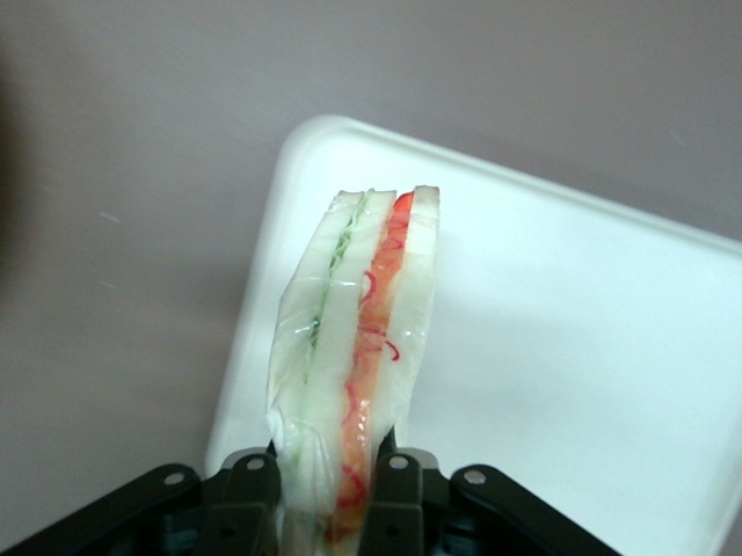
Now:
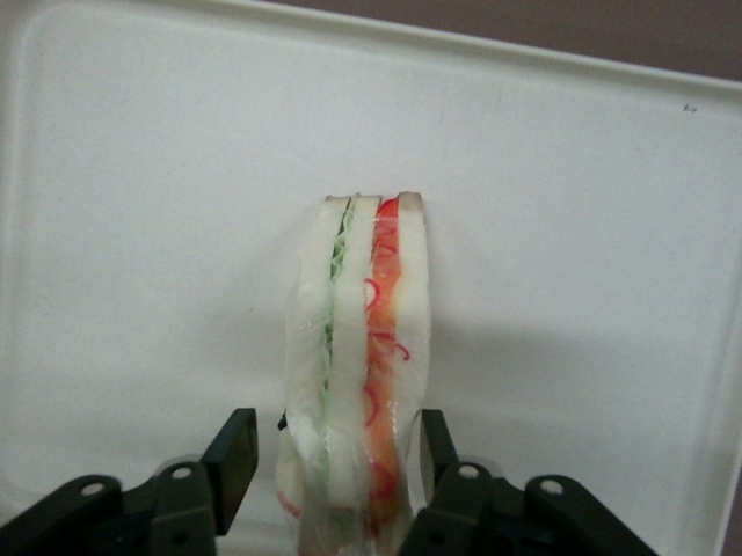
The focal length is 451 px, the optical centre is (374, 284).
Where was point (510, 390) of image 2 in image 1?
[598, 440]
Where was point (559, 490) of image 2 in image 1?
on the gripper
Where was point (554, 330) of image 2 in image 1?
[634, 403]
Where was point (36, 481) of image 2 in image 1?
hidden
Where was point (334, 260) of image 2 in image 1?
moved
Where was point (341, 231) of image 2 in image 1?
moved
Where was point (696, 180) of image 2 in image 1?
out of view
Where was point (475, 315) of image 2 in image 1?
[585, 388]
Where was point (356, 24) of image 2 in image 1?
[543, 183]
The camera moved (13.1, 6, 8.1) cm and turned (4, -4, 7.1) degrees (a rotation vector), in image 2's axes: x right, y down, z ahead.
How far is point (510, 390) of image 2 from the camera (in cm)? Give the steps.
Same point in image 1: (598, 440)
Lens distortion: small
Without the rotation = (598, 440) rotated by (-4, 4, -7.1) degrees = (666, 450)
Disparity in x = 666 - 510 = 156 px
Pixels from centre = 666 - 374 = 292 px
Depth = (focal length * move right - pixels from centre * move ahead) / disparity = (451 * 13.1 - 292 * 8.1) / 156 = (5908.1 - 2365.2) / 156 = 3542.9 / 156 = 22.7 cm
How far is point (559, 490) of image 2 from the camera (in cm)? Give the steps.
Same point in image 1: it moves with the camera, so can't triangulate
Depth ≈ 10.2 cm
